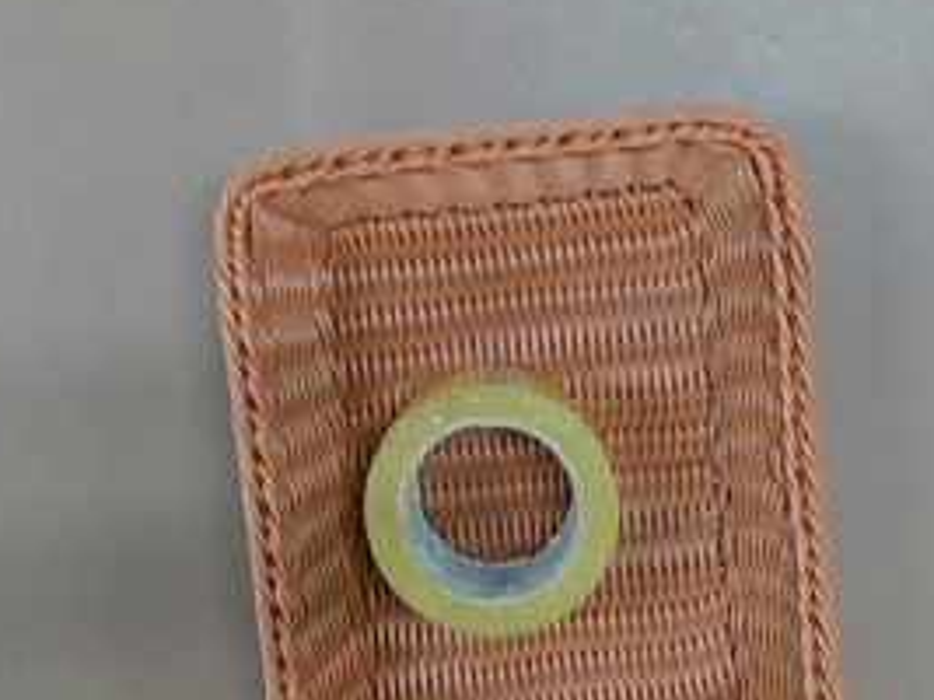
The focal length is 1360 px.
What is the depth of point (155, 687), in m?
0.641
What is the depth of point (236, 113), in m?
0.615
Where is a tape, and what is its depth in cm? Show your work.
Pixel: (487, 600)
Edges: (432, 390), (547, 621)
Apparent span = √((547 - 432)² + (621 - 390)²) = 258 px
Actual span ≈ 11.3 cm
Depth = focal length · actual span / apparent span = 1360 · 11.3 / 258 = 59.6 cm
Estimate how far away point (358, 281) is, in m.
0.620
